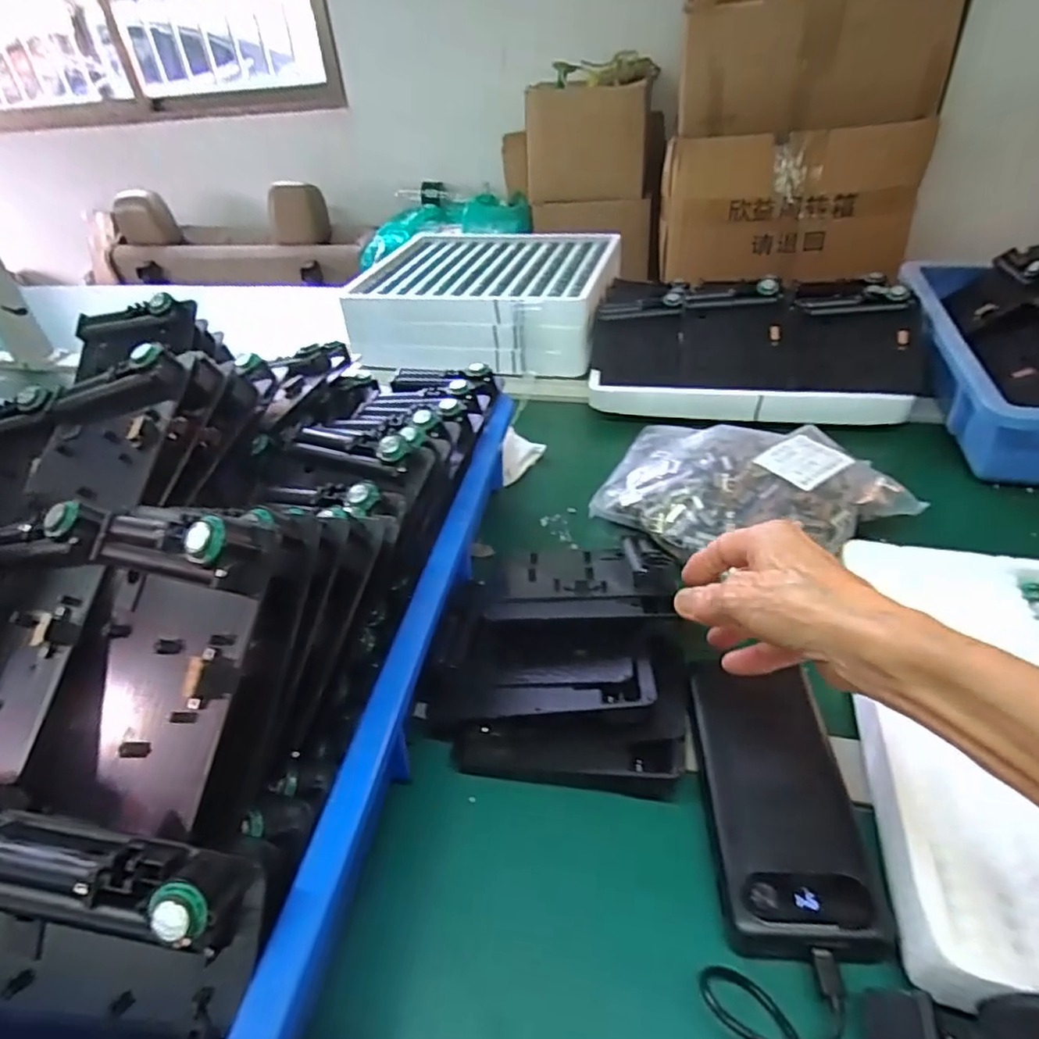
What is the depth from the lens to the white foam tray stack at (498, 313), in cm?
87.3
